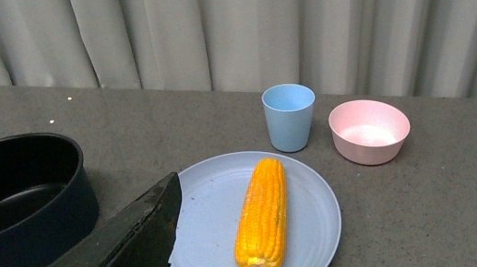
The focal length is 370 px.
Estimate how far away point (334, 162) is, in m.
0.538
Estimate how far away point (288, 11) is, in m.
0.636
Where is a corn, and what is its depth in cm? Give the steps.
Pixel: (260, 242)
Edges: (241, 214), (286, 222)
Size in the image = √((286 - 241)² + (222 - 214)²) = 46 px
True size ≈ 4.8 cm
Depth = focal length · true size / size in the image = 370 · 4.8 / 46 = 38.6 cm
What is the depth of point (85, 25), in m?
0.642
